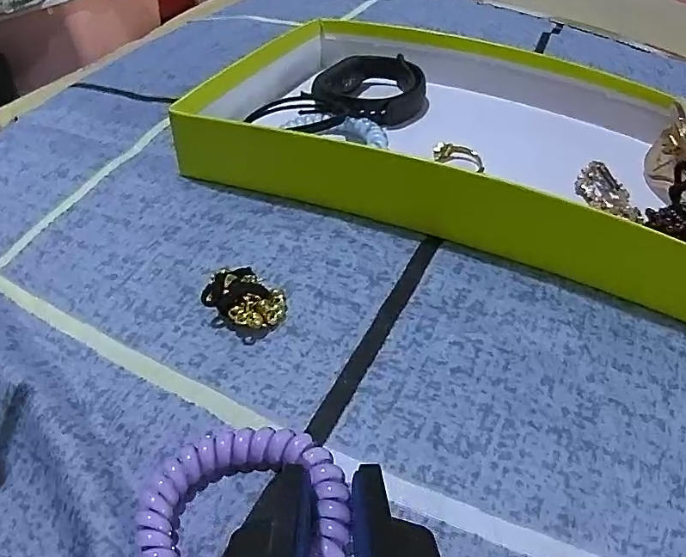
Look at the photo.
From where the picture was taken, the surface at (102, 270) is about 0.19 m away.
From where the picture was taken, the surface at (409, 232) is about 0.20 m away.
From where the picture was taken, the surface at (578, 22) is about 1.20 m away.
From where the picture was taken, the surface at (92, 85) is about 0.33 m away.
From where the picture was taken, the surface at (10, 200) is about 0.23 m away.
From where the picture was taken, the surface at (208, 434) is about 0.14 m away.
